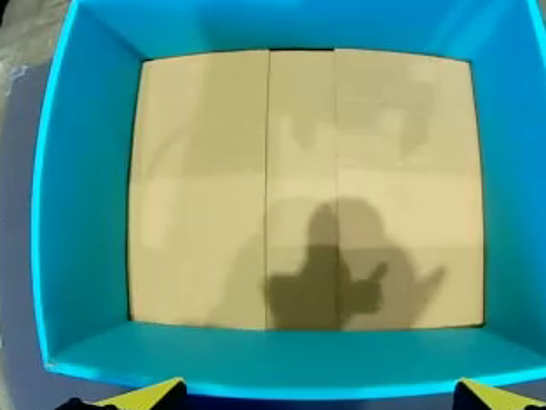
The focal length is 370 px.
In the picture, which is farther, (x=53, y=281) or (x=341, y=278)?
(x=341, y=278)

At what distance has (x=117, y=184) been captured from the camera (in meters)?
0.346

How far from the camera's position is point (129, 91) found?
361 mm

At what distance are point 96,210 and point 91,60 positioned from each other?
0.444 ft

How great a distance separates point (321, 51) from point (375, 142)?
11.1cm

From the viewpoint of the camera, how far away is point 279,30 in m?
0.327

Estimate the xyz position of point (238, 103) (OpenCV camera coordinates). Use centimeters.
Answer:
(-3.6, -10.1, 35.9)

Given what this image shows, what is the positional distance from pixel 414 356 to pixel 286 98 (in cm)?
26.0

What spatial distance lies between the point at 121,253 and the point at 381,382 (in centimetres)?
27.4

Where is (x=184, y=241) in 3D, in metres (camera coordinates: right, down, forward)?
(-0.087, 0.034, 0.352)

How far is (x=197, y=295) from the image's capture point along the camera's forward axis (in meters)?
0.345

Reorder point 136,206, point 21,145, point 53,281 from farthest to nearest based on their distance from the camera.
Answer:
1. point 21,145
2. point 136,206
3. point 53,281

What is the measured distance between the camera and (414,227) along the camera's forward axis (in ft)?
1.069

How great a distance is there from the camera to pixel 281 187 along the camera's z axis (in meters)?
0.346

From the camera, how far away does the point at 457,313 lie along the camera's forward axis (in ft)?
1.018

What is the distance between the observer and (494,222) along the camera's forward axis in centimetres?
29.4

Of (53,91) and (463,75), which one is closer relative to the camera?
(53,91)

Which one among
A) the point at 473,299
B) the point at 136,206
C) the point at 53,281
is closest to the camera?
the point at 53,281

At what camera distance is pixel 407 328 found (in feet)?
1.036

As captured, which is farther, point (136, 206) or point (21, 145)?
point (21, 145)

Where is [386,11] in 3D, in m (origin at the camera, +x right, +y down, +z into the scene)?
(0.092, -0.172, 0.281)

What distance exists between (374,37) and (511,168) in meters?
0.180

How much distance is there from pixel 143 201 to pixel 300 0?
24.1 cm
